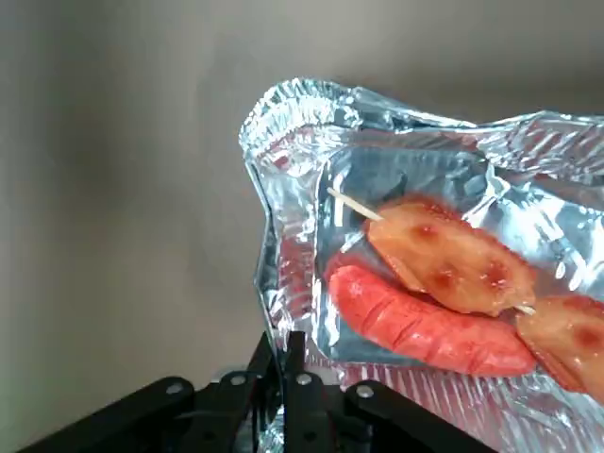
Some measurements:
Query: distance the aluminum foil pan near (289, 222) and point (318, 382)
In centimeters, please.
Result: Approx. 6.3 cm.
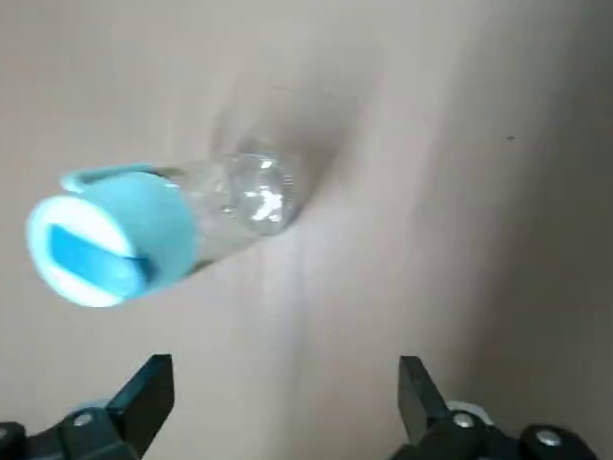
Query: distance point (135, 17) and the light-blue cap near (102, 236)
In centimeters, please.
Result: Approx. 26.6 cm.
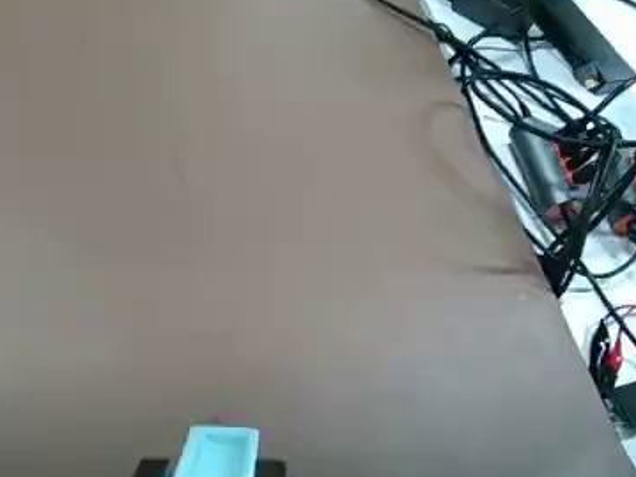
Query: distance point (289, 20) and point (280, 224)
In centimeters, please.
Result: Approx. 23.3 cm.
